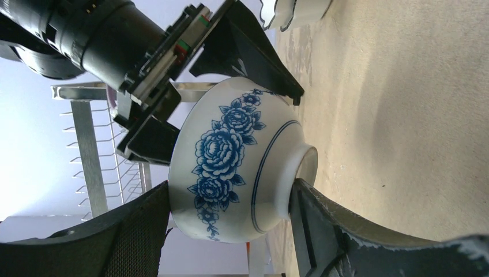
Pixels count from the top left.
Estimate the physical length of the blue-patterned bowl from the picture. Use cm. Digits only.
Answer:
9.8
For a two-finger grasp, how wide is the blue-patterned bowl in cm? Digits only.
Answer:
7.0
